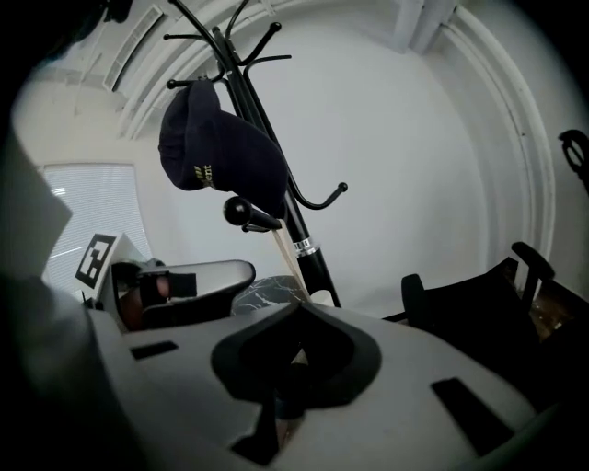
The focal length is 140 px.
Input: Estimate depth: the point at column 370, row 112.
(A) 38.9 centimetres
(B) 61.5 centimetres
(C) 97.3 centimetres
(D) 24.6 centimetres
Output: (B) 61.5 centimetres
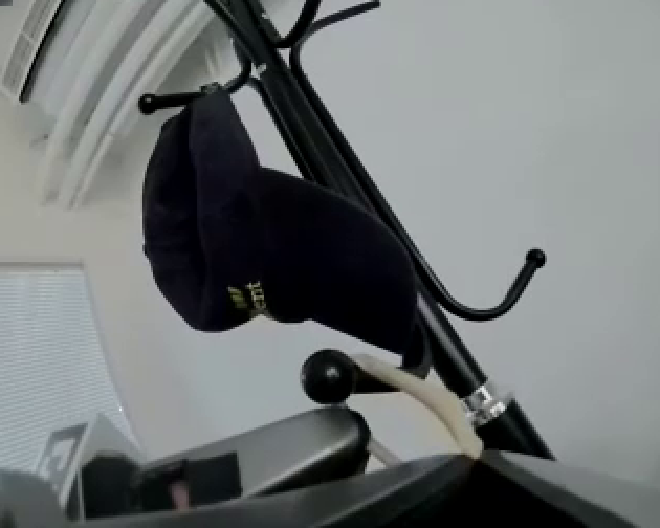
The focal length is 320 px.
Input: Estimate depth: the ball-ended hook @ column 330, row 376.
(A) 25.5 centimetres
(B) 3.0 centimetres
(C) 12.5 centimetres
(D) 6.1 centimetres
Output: (C) 12.5 centimetres
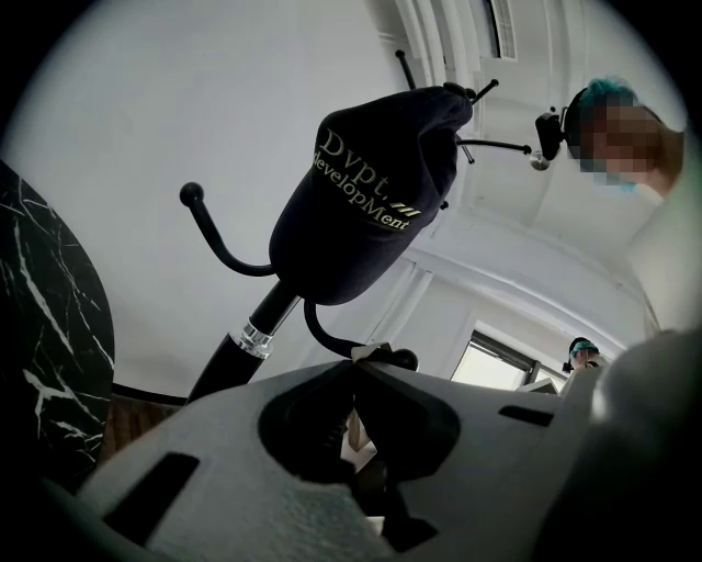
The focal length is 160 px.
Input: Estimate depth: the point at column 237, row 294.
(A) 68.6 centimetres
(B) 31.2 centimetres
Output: (A) 68.6 centimetres
